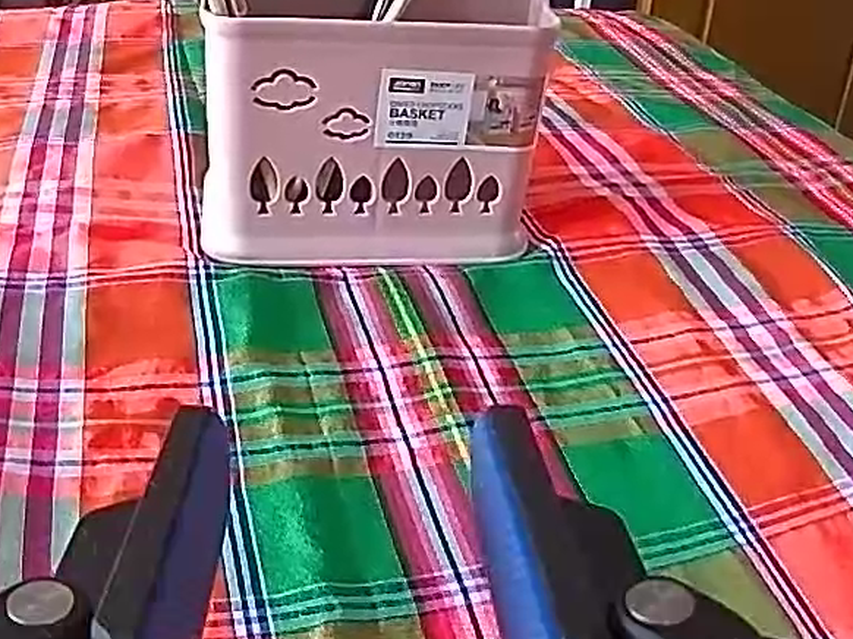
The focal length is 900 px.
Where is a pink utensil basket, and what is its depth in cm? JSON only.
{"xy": [355, 141], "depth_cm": 37.0}
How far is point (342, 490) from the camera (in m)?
0.274
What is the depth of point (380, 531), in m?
0.259
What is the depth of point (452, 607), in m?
0.235
